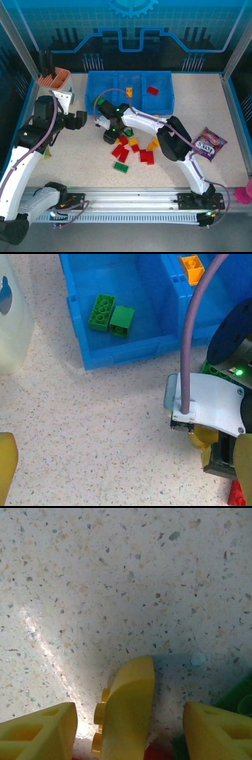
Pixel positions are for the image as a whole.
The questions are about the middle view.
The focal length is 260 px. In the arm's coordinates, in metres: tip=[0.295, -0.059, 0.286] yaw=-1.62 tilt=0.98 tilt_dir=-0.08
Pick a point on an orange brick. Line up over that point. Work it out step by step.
Orange brick: at (193, 268)
Spot straight below the gripper: (115, 481)
Error right in the picture ≈ 0.134 m
Error up in the picture ≈ 0.349 m
Picture right, in the arm's axes = (cos(yaw), sin(yaw)) = (cos(-1.62), sin(-1.62)) = (-0.049, -0.999)
Picture up, in the arm's axes = (-sin(yaw), cos(yaw)) = (0.999, -0.049)
Move = error right × picture right + error up × picture up = 0.134 × (-0.049, -0.999) + 0.349 × (0.999, -0.049) = (0.342, -0.151) m
Target = tip + move = (0.295, -0.059) + (0.342, -0.151) = (0.637, -0.210) m
Distance to move = √(0.342² + (-0.151)²) = 0.374 m
Lined up before moving (within 0.02 m)? 0.374 ≥ 0.02, so no
